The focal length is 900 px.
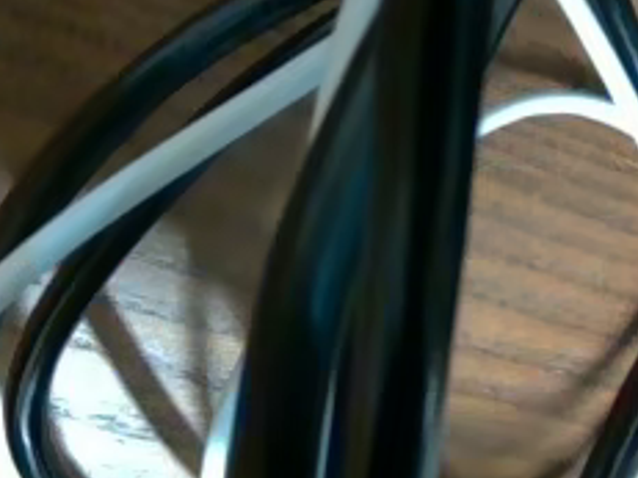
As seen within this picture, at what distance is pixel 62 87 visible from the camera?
4.37 inches

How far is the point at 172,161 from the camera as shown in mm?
110

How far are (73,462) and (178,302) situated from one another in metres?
0.03

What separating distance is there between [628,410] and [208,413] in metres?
0.07

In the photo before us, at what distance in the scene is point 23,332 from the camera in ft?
0.39

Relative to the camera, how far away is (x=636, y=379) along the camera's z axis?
0.15 m

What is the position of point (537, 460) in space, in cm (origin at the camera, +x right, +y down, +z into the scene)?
(3.8, 3.9, 15.8)

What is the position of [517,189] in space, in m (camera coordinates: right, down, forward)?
(0.030, -0.008, 0.138)

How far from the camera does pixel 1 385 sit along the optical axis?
0.397 ft

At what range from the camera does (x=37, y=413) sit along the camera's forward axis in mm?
121

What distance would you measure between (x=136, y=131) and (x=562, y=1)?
6.0cm

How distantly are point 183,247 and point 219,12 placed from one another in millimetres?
32

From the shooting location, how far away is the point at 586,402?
157mm

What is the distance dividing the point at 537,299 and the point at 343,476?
80mm

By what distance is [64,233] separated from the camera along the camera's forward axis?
0.354 feet

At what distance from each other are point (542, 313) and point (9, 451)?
0.277 ft

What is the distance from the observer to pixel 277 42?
0.382ft

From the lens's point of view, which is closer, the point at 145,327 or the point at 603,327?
the point at 145,327

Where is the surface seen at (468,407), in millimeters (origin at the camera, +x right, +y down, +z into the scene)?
(25, 28, 149)
